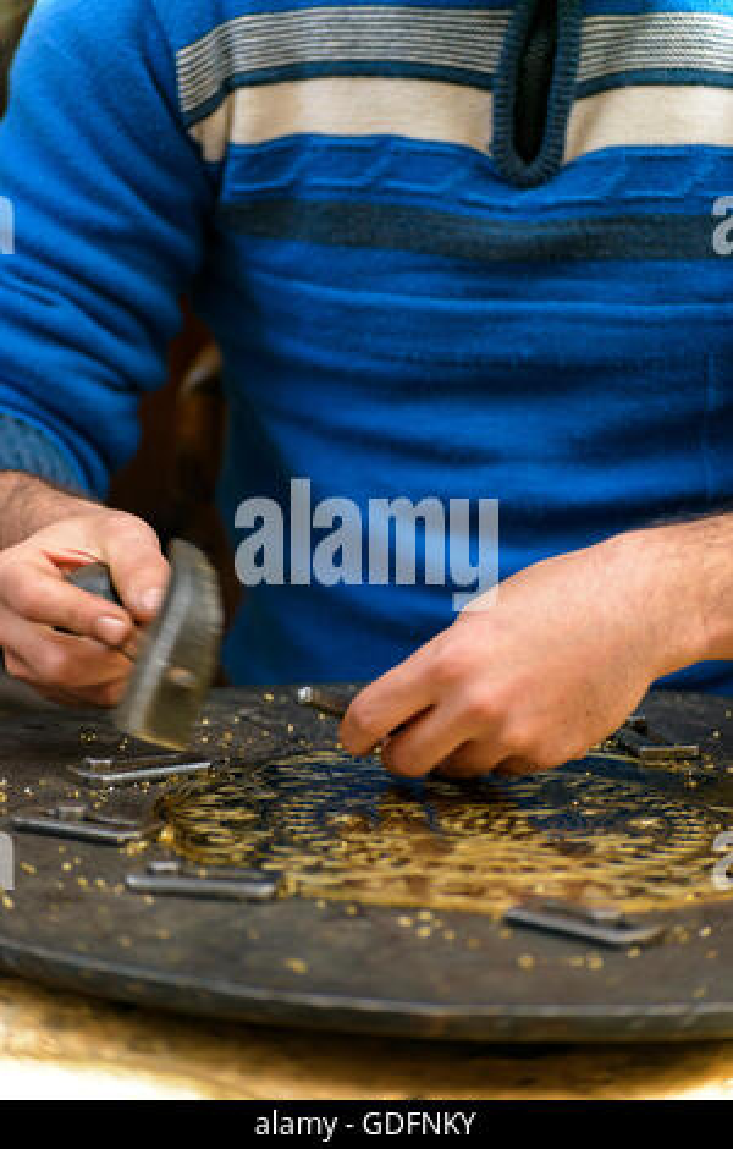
- Please tell me the depth of the metal clamp at (x=582, y=922) as seen from the camera. (in inches) Round it.
= 44
- How far back from the lens is point (x=191, y=888), in inches? Round it.
= 46
- Which one is closer up, point (x=614, y=969) or point (x=489, y=785)?
= point (x=614, y=969)
- Point (x=250, y=888) — depth, in inches? Round it.
= 46
- how far is point (x=250, y=888) from the metal clamp at (x=582, y=922) in real life
(in inches) Round it.
= 7
- distance from point (x=489, y=785) to point (x=191, y=888), in inches? Round it.
= 11
